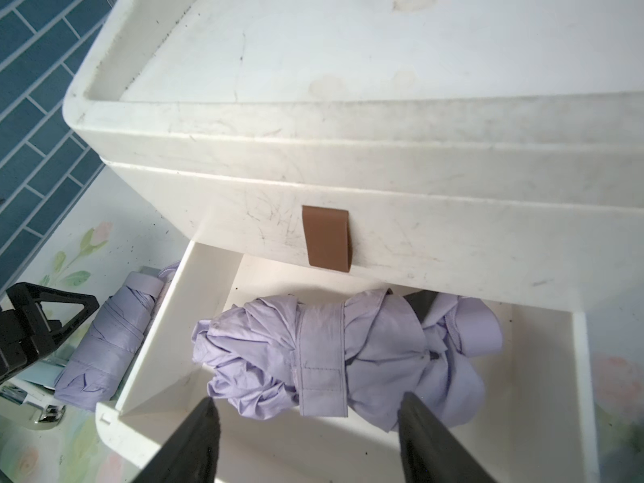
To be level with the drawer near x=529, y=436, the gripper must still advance 34 mm.
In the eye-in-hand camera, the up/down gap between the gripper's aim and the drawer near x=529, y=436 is 72 mm down.
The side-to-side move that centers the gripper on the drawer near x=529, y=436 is 131 mm right.
